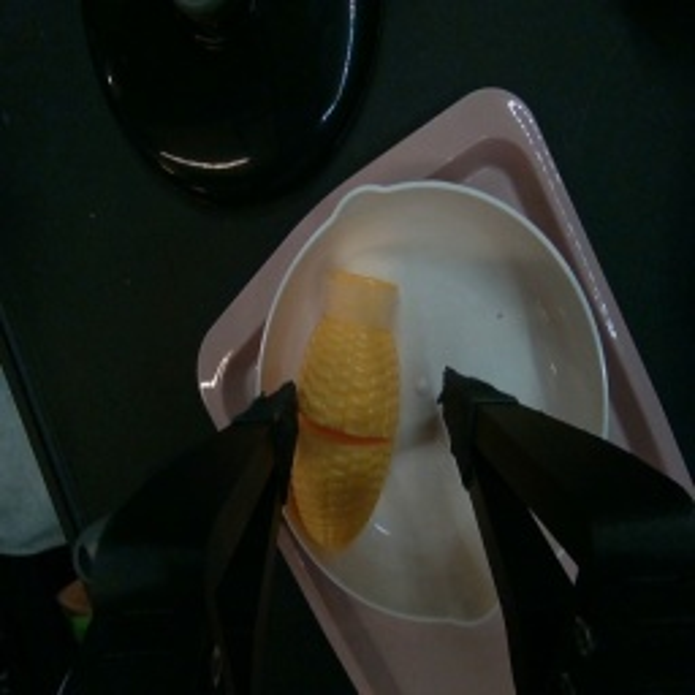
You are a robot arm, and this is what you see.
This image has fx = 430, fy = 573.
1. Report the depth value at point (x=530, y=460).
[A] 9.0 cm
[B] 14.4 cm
A
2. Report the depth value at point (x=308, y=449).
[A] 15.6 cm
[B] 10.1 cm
A
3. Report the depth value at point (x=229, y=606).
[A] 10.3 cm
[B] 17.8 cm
A
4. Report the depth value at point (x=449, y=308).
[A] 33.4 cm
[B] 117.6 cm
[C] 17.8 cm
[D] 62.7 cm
C
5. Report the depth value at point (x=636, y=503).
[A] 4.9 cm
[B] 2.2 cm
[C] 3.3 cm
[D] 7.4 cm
D
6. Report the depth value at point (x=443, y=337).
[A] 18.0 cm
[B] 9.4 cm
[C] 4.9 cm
A
